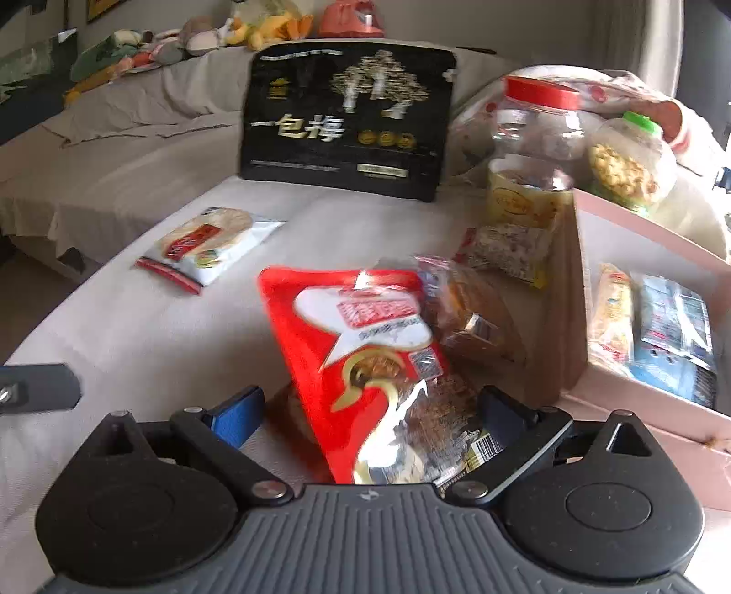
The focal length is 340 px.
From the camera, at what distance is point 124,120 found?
105.4cm

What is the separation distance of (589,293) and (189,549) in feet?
0.506

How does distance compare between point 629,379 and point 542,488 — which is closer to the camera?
point 542,488

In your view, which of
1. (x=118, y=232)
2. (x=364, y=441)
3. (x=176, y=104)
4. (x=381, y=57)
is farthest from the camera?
(x=176, y=104)

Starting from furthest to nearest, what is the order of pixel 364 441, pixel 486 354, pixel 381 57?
pixel 381 57
pixel 486 354
pixel 364 441

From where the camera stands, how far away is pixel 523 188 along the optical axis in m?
0.247

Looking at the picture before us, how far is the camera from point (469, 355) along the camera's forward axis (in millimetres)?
163

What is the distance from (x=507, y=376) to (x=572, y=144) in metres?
0.190

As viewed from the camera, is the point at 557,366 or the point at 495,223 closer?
the point at 557,366

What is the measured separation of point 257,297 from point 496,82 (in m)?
0.420

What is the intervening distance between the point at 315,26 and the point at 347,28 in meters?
0.138

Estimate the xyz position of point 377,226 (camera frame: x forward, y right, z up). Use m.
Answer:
(0.291, 0.007, 0.072)

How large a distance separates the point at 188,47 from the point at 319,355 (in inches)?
52.41

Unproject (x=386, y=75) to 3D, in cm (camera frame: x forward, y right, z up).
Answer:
(28.6, 1.7, 23.6)

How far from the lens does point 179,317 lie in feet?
0.659

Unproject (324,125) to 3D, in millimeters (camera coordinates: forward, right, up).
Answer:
(318, -47, 192)

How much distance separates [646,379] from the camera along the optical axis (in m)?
0.155

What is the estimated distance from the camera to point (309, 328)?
0.450ft

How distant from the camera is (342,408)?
0.403 ft

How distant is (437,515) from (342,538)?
1.6 cm

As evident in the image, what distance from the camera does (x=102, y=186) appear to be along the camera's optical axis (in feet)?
1.971

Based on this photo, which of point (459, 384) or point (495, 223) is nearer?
point (459, 384)

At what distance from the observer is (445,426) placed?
0.130 metres
